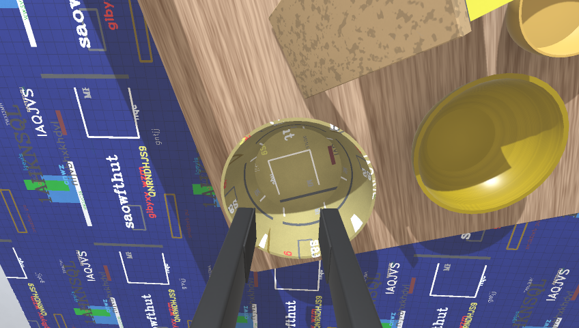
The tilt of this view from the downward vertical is 19°.
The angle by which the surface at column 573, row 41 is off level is 63°.
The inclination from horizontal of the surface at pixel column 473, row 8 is 0°.
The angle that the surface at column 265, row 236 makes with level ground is 78°.
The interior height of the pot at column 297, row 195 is 4.5 cm.
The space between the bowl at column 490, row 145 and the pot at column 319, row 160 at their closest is 3.5 cm.
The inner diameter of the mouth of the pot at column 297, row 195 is 9.7 cm.
